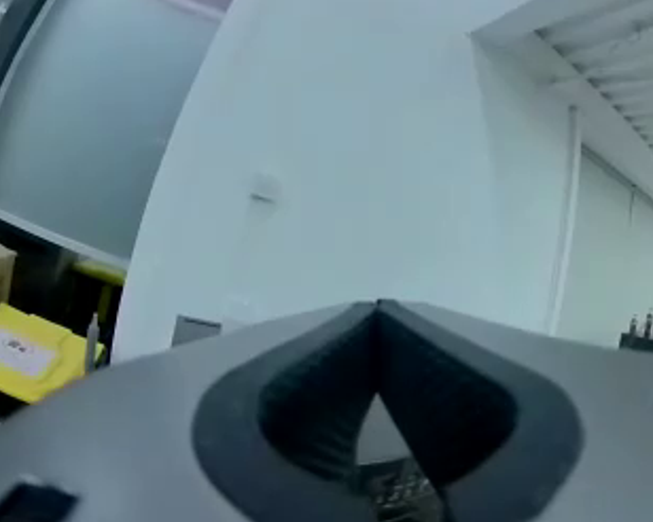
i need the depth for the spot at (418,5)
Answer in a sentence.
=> From where the picture was taken, the spot at (418,5) is about 113.6 centimetres away.
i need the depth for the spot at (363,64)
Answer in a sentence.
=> From where the picture was taken, the spot at (363,64) is about 112.5 centimetres away.
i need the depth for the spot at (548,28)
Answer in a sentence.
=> From where the picture was taken, the spot at (548,28) is about 124.0 centimetres away.
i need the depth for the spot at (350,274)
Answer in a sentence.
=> From where the picture was taken, the spot at (350,274) is about 130.0 centimetres away.
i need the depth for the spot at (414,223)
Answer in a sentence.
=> From where the picture was taken, the spot at (414,223) is about 135.7 centimetres away.
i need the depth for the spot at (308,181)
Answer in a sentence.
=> From where the picture was taken, the spot at (308,181) is about 116.5 centimetres away.
